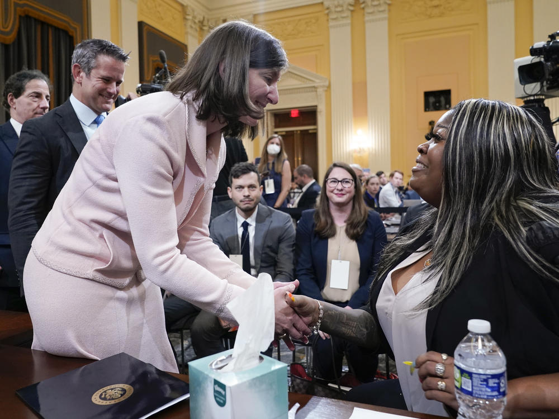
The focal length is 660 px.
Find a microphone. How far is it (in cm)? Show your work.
Location: (162, 70)
Edges: (160, 84), (164, 51)
Apparent span = sqrt((164 - 160)**2 + (84 - 51)**2) = 33 px
Actual span ~ 15.3 cm
Depth = focal length * actual span / apparent span = 660 * 15.3 / 33 = 306.0 cm
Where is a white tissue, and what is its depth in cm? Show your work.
Location: (252, 323)
Edges: (241, 370), (264, 273)
Apparent span = sqrt((264 - 241)**2 + (370 - 273)**2) = 100 px
Actual span ~ 16.4 cm
Depth = focal length * actual span / apparent span = 660 * 16.4 / 100 = 108.2 cm
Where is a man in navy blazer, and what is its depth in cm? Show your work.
Location: (59, 139)
Edges: (17, 269), (108, 41)
Apparent span = sqrt((108 - 17)**2 + (269 - 41)**2) = 245 px
Actual span ~ 74.8 cm
Depth = focal length * actual span / apparent span = 660 * 74.8 / 245 = 201.5 cm
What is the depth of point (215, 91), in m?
1.440
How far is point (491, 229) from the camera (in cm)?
144.1
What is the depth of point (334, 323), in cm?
168.4
